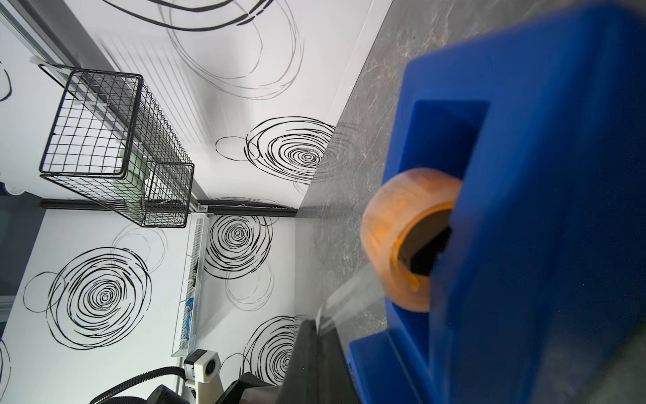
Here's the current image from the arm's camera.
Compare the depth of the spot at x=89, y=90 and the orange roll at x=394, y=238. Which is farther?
the spot at x=89, y=90
